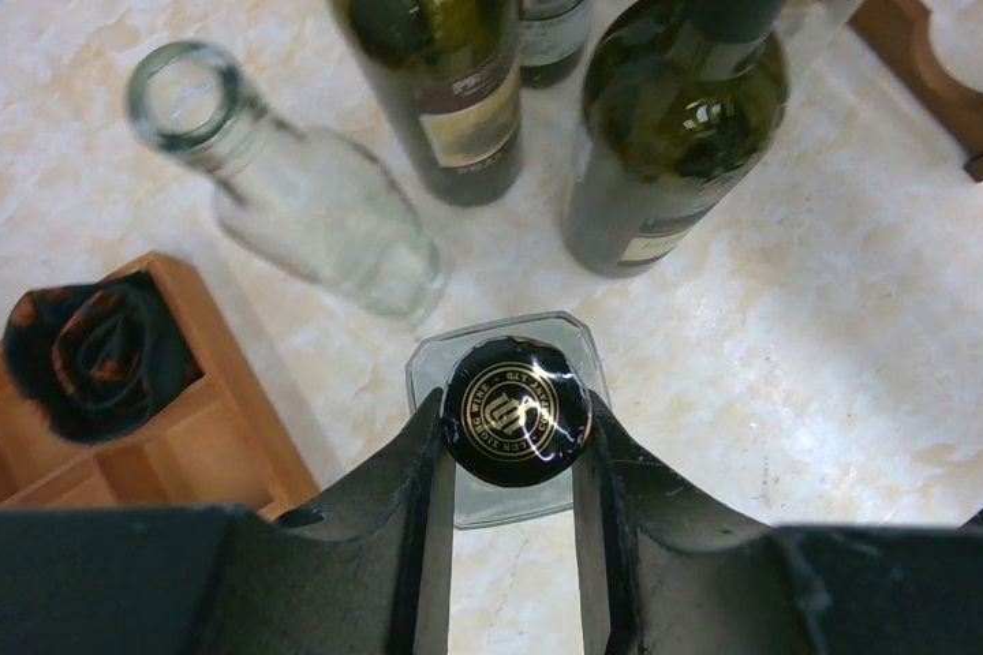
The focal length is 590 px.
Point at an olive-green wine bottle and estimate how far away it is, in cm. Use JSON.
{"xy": [687, 88], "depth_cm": 18.5}
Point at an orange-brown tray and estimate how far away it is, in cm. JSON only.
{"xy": [212, 453], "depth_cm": 38.6}
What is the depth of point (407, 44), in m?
0.214
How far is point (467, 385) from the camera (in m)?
0.109
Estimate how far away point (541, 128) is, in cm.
40.7
